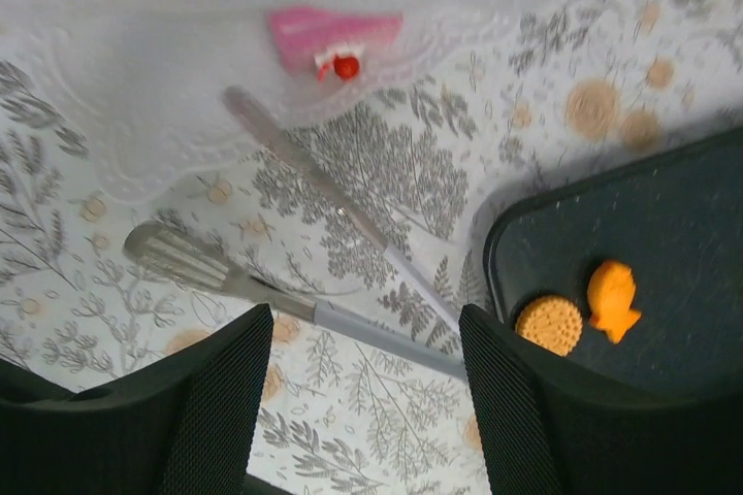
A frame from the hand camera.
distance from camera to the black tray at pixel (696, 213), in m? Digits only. 0.326
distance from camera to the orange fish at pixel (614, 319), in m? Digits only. 0.313
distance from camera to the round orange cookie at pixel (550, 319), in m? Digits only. 0.306
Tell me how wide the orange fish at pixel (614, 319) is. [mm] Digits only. 31
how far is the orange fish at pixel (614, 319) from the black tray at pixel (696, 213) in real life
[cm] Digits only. 10.3
